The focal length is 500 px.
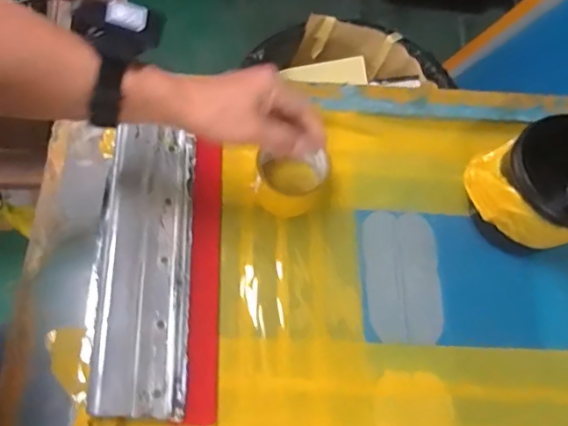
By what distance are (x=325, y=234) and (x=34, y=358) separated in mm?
354

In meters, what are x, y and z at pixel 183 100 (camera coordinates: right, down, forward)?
(-0.085, -0.095, 0.417)

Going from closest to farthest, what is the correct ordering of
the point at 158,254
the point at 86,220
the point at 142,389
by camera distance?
the point at 142,389, the point at 158,254, the point at 86,220

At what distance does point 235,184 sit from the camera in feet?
2.002

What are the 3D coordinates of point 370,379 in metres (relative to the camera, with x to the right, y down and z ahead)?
(0.092, 0.181, 0.552)

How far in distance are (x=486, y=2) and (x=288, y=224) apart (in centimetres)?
169.8

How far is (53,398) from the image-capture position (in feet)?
1.591

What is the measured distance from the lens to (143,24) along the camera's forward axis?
1.263 feet

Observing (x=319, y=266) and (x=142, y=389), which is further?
(x=319, y=266)

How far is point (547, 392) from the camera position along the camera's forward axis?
1.883 feet

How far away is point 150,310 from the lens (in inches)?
19.84

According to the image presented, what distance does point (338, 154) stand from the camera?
65.1 cm

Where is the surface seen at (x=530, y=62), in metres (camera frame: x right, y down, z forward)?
(0.638, -0.391, 1.411)

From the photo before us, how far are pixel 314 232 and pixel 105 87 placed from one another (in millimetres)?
299

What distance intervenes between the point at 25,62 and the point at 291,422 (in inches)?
16.69

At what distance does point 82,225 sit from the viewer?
578 millimetres

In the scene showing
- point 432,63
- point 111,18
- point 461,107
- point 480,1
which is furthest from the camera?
point 480,1

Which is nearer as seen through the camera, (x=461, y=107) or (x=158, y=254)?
(x=158, y=254)

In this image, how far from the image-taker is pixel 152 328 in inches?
19.62

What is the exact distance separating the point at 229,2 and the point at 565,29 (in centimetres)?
116.8

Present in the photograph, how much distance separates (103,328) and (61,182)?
8.76 inches

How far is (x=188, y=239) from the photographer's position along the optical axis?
0.557 m

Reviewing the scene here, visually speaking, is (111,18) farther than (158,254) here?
No
